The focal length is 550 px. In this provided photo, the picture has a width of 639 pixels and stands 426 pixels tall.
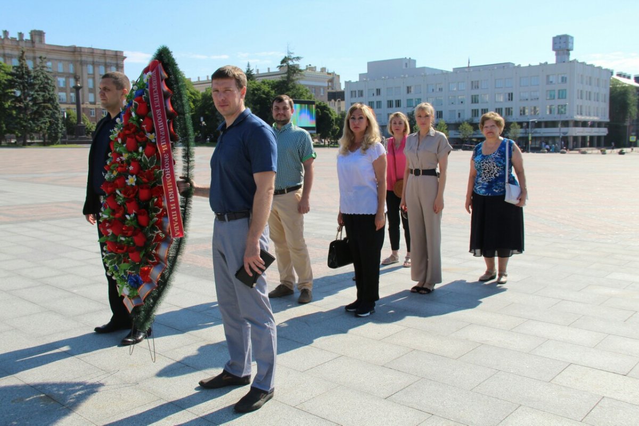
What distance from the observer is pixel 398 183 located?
700cm

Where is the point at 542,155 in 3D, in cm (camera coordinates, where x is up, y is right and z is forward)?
(674, 2594, 6338)

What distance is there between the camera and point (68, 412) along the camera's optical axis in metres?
3.17

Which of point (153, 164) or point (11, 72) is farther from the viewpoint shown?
point (11, 72)

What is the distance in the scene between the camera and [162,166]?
11.2 ft

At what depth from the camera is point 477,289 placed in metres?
5.96

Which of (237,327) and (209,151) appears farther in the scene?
(209,151)

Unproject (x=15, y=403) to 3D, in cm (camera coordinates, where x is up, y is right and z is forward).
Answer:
(-114, -182, 326)

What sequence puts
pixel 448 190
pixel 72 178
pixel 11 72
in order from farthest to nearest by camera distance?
pixel 11 72
pixel 72 178
pixel 448 190

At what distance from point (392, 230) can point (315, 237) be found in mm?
2163

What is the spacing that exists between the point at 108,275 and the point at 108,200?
1.05 meters

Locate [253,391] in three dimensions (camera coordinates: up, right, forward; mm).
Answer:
(-1054, -391, 3215)

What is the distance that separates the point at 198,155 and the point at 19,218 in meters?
31.9

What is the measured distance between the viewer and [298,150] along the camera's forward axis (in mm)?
5414

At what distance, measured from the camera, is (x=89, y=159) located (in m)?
4.48

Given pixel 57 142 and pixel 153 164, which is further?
pixel 57 142

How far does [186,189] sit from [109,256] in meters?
0.72

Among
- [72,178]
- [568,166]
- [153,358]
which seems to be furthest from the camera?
[568,166]

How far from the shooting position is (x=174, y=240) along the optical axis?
359 centimetres

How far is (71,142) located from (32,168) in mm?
44191

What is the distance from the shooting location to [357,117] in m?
4.99

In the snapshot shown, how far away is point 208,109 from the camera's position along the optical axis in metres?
78.9

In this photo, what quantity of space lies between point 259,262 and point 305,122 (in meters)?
34.5
